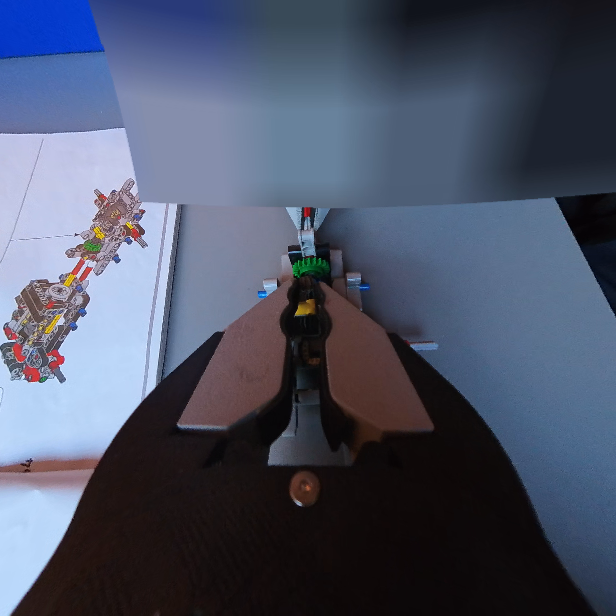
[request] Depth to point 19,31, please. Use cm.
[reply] 24.2 centimeters.
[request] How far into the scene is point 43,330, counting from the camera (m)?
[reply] 0.170 meters.
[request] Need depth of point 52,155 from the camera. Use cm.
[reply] 21.6 centimeters.
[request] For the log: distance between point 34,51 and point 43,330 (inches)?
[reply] 11.8 inches.
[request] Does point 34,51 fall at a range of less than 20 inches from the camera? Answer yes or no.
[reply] Yes.
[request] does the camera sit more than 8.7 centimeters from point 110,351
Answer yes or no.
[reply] Yes.
